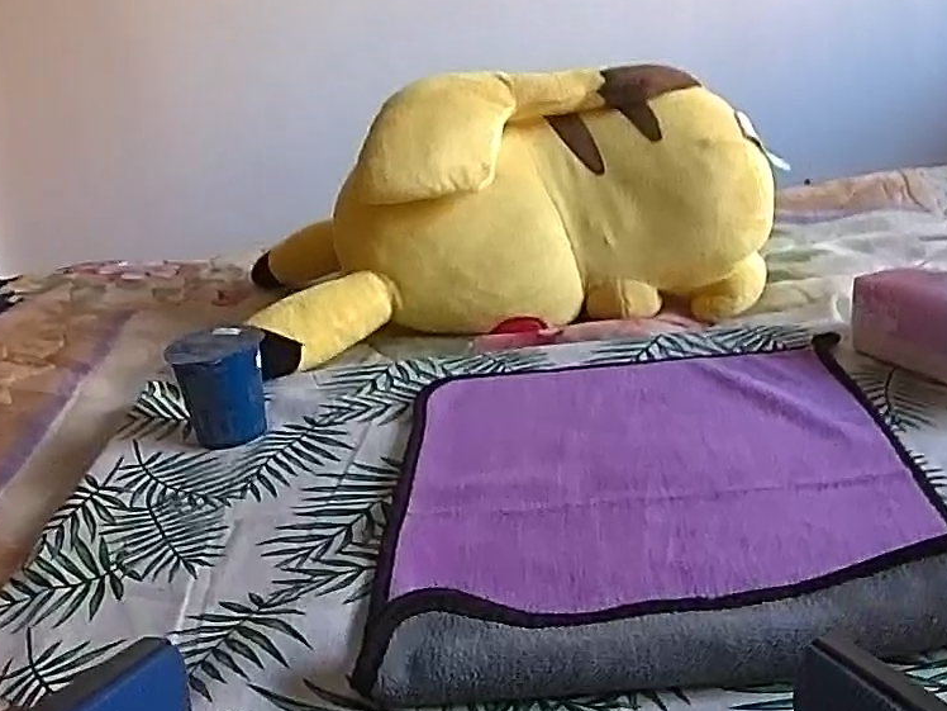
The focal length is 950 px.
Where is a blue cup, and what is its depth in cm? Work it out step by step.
Location: (218, 365)
Endpoints: (213, 329), (218, 448)
Apparent size = sqrt((218 - 213)**2 + (448 - 329)**2) = 119 px
True size ~ 7.9 cm
Distance = focal length * true size / apparent size = 950 * 7.9 / 119 = 63.1 cm
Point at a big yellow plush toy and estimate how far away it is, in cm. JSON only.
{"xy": [491, 199], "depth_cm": 76.0}
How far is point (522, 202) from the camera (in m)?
0.768
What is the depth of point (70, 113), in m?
1.734
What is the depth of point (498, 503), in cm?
50.0
